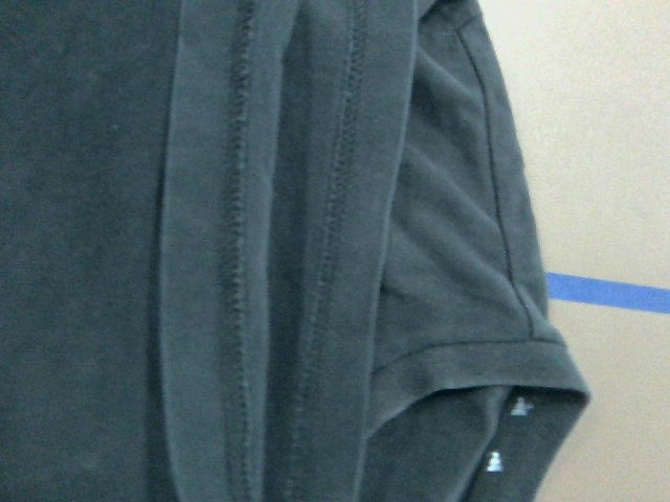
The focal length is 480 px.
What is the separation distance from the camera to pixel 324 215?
15.1 centimetres

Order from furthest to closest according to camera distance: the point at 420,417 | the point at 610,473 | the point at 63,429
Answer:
1. the point at 610,473
2. the point at 420,417
3. the point at 63,429

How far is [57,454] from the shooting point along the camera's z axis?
0.13 meters

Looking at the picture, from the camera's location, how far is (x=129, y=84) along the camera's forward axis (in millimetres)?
141

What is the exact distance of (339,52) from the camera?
15.2 centimetres

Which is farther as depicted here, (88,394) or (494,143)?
(494,143)

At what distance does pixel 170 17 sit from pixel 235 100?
32 mm

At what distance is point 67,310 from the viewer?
0.451 ft

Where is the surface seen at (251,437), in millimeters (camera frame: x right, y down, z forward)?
(-24, 54, 138)

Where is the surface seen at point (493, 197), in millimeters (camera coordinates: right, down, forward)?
(55, -18, 170)

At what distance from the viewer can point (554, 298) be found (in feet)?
0.60

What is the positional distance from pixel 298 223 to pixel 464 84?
76mm

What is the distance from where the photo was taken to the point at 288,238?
151 millimetres

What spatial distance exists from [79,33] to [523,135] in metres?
0.15

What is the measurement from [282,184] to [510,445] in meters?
0.12

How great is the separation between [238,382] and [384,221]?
0.07 m

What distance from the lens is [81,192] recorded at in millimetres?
140

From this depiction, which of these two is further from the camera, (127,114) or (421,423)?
(421,423)

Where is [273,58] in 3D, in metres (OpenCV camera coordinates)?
(-0.019, -0.058, 0.145)

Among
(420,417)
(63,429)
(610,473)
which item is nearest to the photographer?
(63,429)

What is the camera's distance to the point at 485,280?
0.17m

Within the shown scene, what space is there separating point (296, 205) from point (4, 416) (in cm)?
10.0

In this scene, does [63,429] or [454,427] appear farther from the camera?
[454,427]
